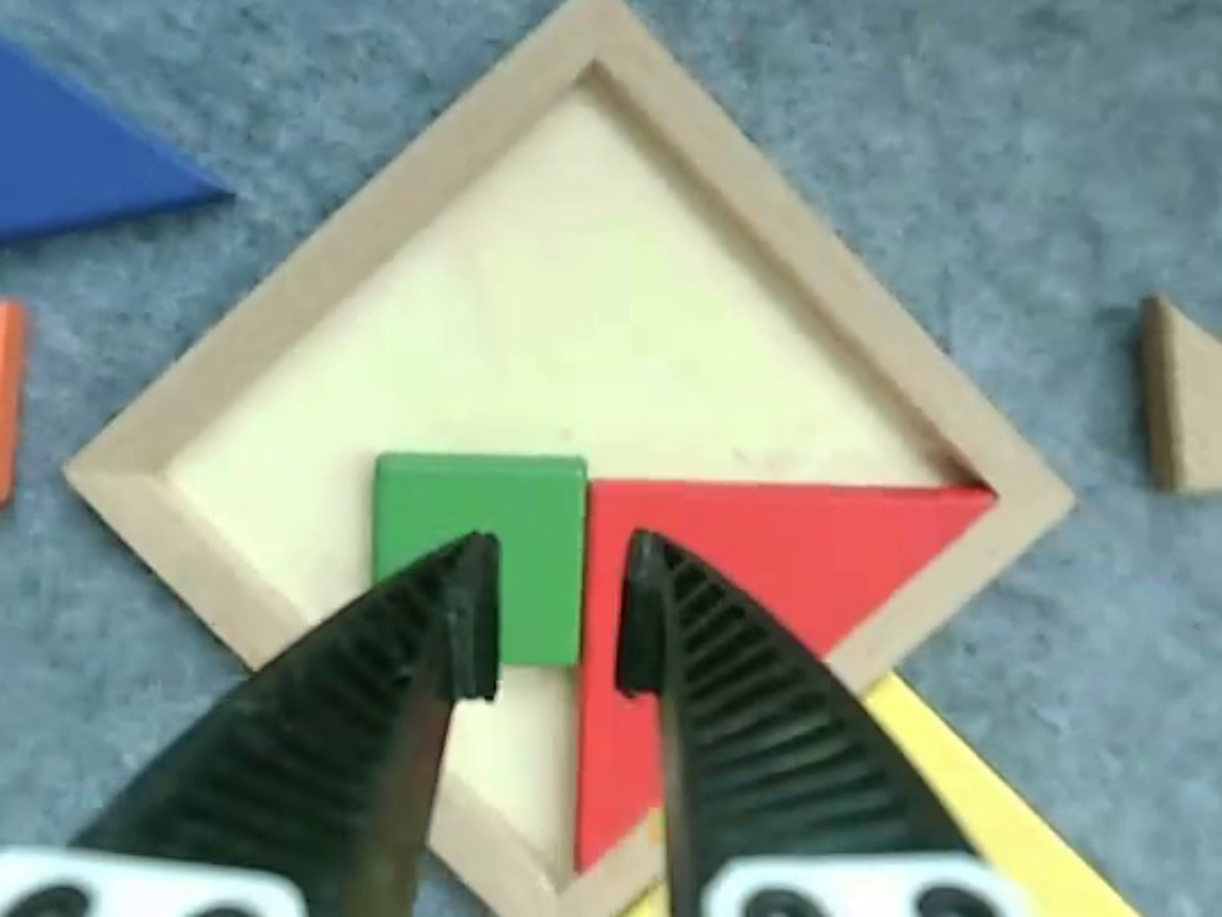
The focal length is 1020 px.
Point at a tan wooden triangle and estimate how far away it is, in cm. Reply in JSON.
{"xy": [1193, 399], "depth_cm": 17.1}
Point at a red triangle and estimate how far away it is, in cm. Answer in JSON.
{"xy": [793, 549], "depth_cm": 17.2}
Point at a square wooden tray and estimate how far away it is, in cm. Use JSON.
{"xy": [597, 26], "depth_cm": 16.9}
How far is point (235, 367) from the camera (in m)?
0.17
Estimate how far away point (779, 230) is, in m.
0.17
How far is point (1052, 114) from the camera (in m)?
0.18
